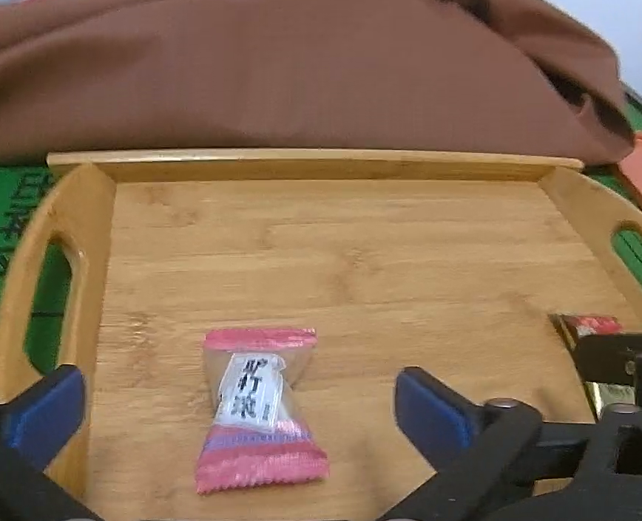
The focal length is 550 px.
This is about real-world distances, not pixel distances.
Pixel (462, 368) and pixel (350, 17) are 30.9cm apart.
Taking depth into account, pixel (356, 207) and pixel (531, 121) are 19.0cm apart.
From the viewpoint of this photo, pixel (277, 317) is 25.5cm away.
